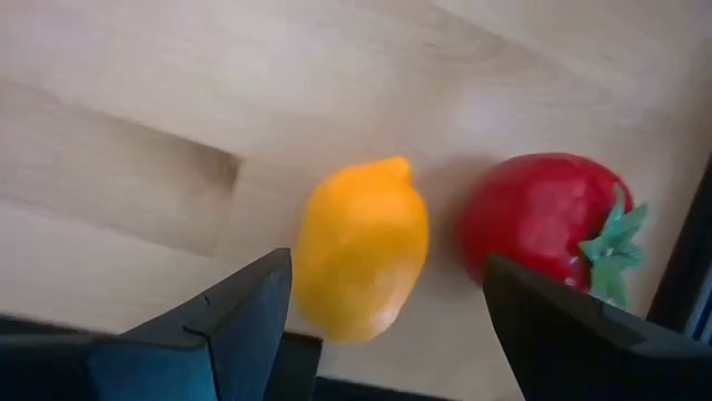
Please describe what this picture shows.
A robot gripper with dark fingers is over a light wooden surface, with an orange-yellow lemon-like fruit between the fingers and a red tomato with a green stem to the right.
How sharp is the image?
Somewhat soft and blurry.
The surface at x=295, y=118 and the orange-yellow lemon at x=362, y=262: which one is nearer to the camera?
The orange-yellow lemon at x=362, y=262.
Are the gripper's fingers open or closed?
The gripper is open.
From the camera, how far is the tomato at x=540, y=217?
132 mm.
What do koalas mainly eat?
Koalas mainly eat eucalyptus leaves.
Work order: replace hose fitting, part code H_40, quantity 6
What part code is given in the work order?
H_40
